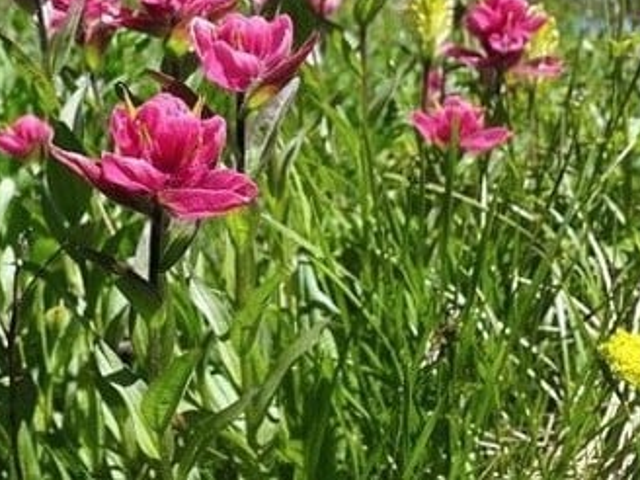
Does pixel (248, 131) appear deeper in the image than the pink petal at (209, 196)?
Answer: yes
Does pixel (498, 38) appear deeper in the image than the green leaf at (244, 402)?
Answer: yes
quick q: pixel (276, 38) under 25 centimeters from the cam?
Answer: no
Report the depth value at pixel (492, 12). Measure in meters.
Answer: about 0.812 meters
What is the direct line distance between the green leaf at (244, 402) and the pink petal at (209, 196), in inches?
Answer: about 2.4 inches
